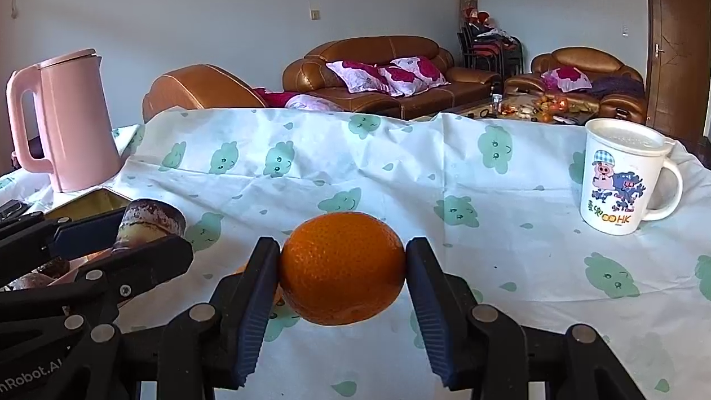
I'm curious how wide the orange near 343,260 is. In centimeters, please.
4.2 cm

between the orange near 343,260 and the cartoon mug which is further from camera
the cartoon mug

